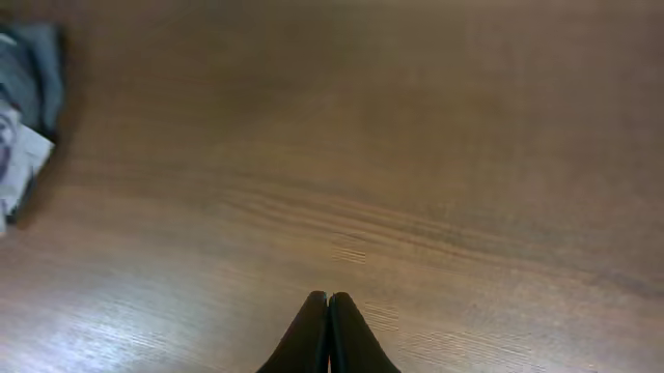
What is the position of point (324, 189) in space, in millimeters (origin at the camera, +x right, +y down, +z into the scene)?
(-5, 4, 368)

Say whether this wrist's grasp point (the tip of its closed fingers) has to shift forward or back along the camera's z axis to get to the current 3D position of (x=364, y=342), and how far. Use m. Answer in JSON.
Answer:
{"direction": "back", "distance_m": 0.032}

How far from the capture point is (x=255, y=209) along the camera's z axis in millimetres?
381

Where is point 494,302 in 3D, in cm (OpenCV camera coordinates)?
(15.4, 10.9, 31.2)

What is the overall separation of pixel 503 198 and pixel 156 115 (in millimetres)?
422

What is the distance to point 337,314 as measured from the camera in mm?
78

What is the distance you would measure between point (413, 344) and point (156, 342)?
0.932 ft

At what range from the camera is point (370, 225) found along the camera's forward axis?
1.147 feet

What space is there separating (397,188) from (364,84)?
12.4cm

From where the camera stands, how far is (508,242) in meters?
0.318

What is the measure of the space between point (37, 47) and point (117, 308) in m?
0.387

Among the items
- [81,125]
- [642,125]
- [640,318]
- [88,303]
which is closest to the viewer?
[640,318]

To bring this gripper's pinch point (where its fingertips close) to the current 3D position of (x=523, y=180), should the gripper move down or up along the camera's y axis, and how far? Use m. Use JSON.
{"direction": "up", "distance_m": 0.039}

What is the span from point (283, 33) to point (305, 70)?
0.200 feet

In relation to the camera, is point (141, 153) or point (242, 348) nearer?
point (242, 348)

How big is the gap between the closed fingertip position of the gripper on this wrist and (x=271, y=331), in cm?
29.0

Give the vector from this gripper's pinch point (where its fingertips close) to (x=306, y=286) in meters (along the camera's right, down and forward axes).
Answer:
(-0.023, 0.071, 0.258)

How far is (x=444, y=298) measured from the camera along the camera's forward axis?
12.66 inches

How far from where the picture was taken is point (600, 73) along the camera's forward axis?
0.327 meters

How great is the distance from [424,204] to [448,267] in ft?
0.214

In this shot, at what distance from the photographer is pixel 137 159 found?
1.409 ft

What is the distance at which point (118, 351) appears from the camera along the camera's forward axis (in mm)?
387

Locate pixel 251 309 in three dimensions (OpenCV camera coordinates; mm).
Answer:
(-83, 133, 361)

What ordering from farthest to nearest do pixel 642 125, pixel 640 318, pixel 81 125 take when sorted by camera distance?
pixel 81 125
pixel 642 125
pixel 640 318

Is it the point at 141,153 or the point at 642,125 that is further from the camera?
the point at 141,153

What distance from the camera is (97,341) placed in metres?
0.396

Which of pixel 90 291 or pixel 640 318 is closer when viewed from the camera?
pixel 640 318
